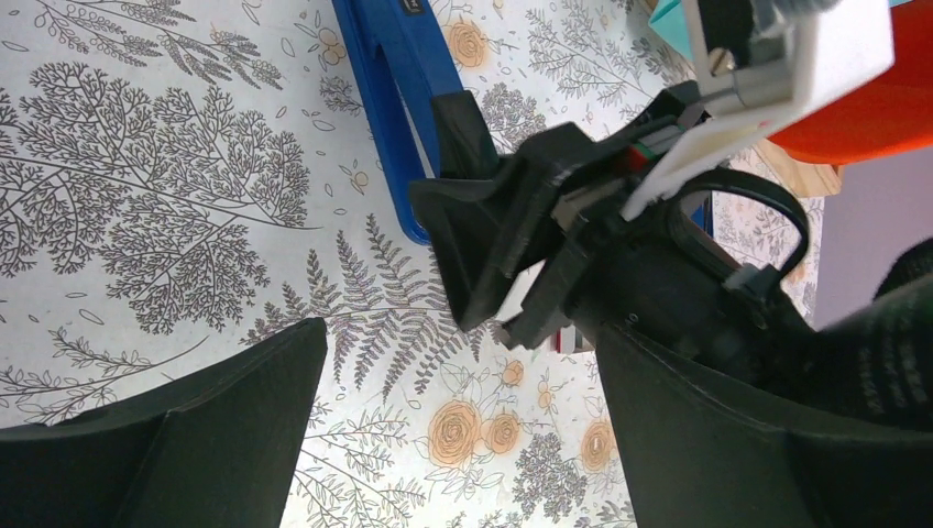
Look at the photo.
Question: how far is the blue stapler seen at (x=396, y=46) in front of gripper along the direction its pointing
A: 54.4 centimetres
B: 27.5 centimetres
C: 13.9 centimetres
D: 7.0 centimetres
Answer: C

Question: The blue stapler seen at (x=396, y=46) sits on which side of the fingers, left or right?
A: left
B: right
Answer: A

